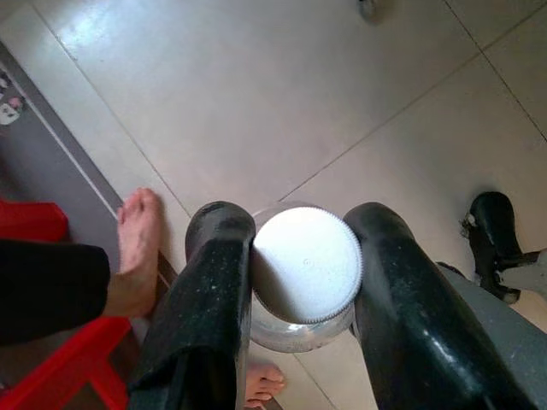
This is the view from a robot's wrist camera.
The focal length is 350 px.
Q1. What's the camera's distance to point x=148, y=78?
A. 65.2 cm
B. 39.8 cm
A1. A

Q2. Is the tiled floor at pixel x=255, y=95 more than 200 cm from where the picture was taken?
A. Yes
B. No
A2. B

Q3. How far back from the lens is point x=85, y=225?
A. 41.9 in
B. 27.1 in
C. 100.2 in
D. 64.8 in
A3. B

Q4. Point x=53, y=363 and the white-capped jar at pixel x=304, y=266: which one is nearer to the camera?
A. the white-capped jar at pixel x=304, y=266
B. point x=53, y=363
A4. A

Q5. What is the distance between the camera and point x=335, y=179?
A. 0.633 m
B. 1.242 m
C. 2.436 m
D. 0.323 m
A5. A

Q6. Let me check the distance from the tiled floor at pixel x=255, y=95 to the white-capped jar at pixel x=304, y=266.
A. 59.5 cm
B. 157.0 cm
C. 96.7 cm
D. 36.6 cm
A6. A

